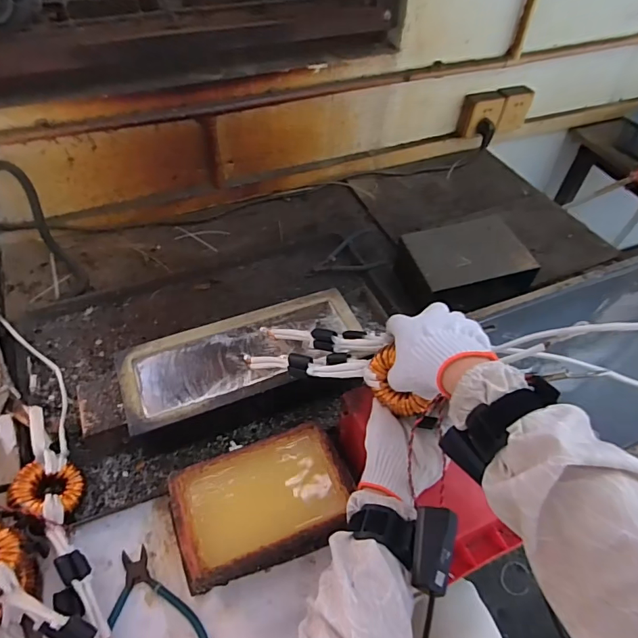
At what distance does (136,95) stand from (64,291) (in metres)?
0.37

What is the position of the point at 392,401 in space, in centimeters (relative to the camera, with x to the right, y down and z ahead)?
(8.0, 9.1, 47.3)

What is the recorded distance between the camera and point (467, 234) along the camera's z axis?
2.774ft

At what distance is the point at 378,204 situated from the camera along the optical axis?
3.442 ft

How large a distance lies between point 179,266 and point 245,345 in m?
0.33

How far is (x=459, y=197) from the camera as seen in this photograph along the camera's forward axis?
108.0cm

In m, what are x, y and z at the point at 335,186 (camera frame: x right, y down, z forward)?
(0.040, -0.299, 1.061)

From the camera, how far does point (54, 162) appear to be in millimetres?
845

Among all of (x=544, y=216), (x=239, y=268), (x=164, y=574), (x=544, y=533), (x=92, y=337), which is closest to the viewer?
(x=544, y=533)

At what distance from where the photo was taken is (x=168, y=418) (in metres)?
0.55

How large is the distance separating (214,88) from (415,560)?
850mm

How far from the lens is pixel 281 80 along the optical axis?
0.91 meters

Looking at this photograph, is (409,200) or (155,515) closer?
(155,515)

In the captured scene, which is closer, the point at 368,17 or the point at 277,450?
the point at 277,450

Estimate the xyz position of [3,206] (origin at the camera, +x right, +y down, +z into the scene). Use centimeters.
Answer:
(-60.2, -21.1, 88.1)

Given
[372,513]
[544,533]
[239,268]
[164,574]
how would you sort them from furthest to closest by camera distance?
[239,268], [164,574], [372,513], [544,533]

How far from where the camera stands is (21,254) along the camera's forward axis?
2.900 feet

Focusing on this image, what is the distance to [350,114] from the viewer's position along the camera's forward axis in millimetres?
1029

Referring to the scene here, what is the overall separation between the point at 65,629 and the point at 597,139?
1.60m

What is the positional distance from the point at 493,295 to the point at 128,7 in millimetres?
767

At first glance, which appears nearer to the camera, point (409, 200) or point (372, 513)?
point (372, 513)

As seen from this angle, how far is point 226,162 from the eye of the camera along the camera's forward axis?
3.188 ft

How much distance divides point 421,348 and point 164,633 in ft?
1.41
